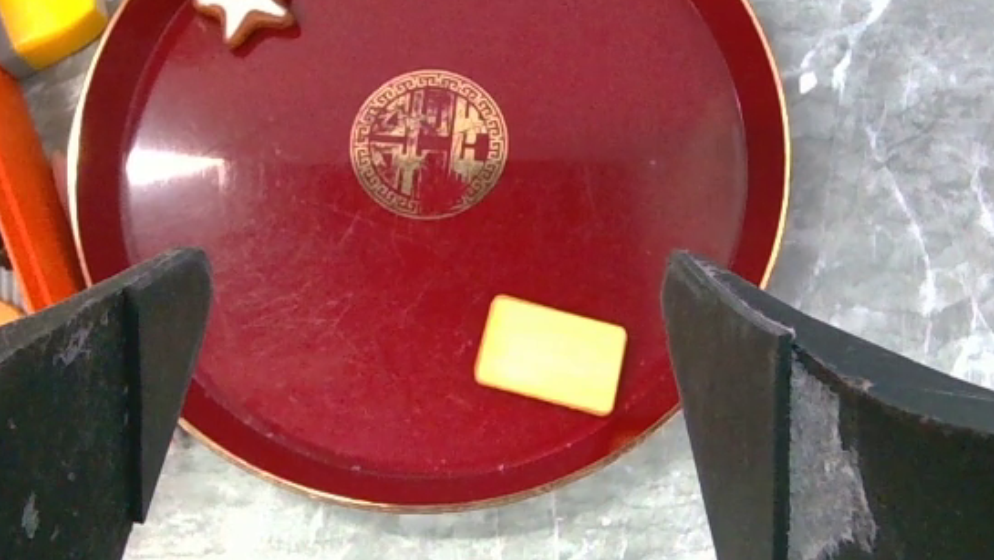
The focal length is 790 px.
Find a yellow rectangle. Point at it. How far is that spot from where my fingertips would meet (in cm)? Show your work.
Where the fingertips would meet: at (434, 269), depth ≈ 14.9 cm
Yellow rectangle: at (549, 354), depth ≈ 31.4 cm
Forward = object depth − fingertip depth = 31.4 − 14.9 = 16.5 cm
Right of the fingertips ≈ 3.9 cm
Down from the fingertips ≈ 5.5 cm
Distance = √(forward² + right² + down²) = √(16.5² + 3.9² + 5.5²) = 17.8 cm
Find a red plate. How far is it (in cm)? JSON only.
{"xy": [597, 82], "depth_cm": 35.9}
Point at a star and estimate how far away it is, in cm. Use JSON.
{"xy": [243, 0], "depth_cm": 36.8}
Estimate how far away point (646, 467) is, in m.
0.31
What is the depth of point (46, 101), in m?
0.37
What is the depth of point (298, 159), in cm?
35.5
